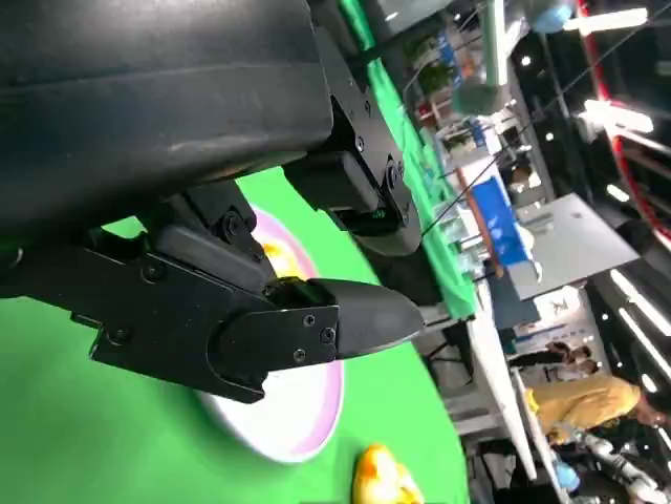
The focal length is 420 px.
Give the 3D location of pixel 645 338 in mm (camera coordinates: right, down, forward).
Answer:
(3780, 1059, 5072)

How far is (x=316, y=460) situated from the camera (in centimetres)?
33.4

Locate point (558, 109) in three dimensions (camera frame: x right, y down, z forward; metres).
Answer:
(2.995, -1.993, 5.647)

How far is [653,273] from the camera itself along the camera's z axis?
16.572ft

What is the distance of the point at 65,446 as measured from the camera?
0.172 metres

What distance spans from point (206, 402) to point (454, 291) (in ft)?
2.905

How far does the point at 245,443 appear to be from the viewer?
0.239m

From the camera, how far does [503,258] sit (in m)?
1.093

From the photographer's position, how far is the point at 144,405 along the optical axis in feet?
0.699

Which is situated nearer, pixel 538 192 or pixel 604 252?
pixel 604 252

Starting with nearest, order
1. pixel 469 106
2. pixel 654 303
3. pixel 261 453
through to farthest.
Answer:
pixel 261 453, pixel 469 106, pixel 654 303

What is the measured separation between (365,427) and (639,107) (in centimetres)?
611.8

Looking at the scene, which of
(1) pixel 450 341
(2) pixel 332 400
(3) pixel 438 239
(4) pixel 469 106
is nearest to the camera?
(2) pixel 332 400

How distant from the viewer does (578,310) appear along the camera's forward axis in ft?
17.272

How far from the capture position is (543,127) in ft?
18.853

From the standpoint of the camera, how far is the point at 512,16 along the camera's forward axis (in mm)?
1483

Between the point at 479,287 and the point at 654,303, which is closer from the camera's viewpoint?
the point at 479,287

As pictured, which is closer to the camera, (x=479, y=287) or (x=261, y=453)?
(x=261, y=453)

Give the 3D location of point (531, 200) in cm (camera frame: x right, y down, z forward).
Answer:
(276.0, -78.3, 598.2)

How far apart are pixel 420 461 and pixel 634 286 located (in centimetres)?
588.9

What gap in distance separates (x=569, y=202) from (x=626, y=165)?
490.1 centimetres

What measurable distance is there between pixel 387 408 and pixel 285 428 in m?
0.242

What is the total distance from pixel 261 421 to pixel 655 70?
581.1 cm
